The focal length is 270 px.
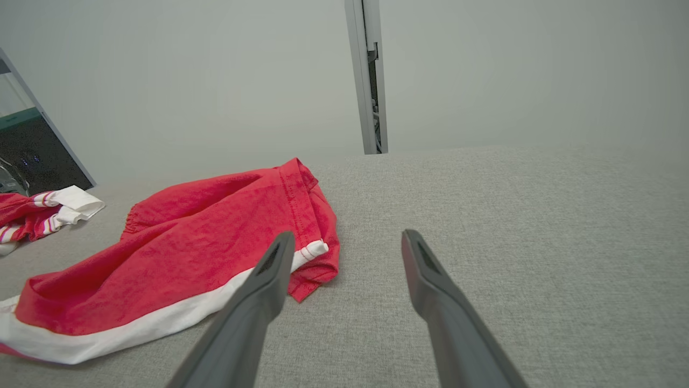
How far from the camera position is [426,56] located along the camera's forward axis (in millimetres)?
583

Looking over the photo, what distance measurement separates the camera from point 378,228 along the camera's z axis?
0.841 ft

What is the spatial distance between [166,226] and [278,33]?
22.01 inches

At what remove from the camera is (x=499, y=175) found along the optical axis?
0.31 m

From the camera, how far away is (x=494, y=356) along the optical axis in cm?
5.9

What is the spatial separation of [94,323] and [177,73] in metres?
0.69

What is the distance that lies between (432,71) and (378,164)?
1.182 feet

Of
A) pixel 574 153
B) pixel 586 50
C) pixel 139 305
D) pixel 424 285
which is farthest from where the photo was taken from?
pixel 586 50

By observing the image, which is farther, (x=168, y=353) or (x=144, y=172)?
(x=144, y=172)

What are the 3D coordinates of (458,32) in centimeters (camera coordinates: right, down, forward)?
(24.0, -38.3, 54.4)

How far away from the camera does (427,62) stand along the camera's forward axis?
23.17 inches

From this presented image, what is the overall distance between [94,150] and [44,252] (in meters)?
0.72

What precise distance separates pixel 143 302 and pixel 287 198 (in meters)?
0.13

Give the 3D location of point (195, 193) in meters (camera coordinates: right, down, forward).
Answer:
(-0.144, -0.021, 0.257)

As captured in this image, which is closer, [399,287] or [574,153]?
[399,287]

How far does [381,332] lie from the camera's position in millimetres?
174

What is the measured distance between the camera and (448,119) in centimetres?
65.2

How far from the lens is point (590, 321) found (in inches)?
6.31

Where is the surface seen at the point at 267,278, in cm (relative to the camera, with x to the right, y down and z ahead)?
(-2.3, 1.9, 8.0)

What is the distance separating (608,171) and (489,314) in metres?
0.27

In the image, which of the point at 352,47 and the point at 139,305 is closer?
the point at 139,305

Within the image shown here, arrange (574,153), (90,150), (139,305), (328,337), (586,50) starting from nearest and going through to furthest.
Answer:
1. (328,337)
2. (139,305)
3. (574,153)
4. (586,50)
5. (90,150)

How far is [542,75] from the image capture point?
1.831 ft
